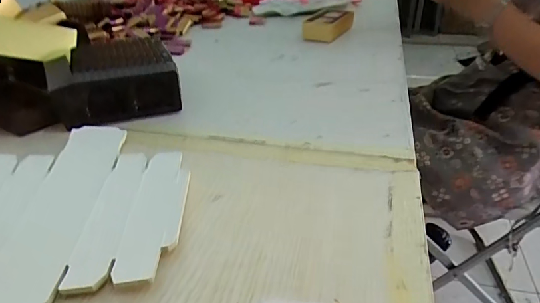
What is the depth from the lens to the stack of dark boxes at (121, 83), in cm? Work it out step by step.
Edges: (49, 92), (178, 71)
True size across the line of sight: about 15.7 cm
Size in the image = sqrt((178 - 49)^2 + (92 - 71)^2) = 131 px
Focal length: about 410 px
Distance = focal length * true size / size in the image = 410 * 15.7 / 131 = 49.1 cm
